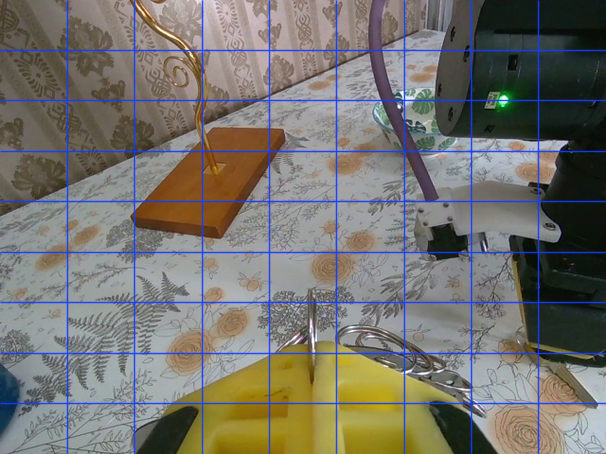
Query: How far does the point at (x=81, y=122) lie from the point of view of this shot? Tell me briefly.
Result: 52.8 centimetres or so.
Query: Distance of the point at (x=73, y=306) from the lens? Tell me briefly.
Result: That's 36.8 centimetres.
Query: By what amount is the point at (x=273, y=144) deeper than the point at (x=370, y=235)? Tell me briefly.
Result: 13.3 centimetres more distance.
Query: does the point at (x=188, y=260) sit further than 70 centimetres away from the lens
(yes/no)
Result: No.
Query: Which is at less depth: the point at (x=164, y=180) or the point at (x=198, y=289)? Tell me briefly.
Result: The point at (x=198, y=289), by the look of it.
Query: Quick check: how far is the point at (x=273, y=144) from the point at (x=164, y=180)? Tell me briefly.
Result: I get 15.4 centimetres.
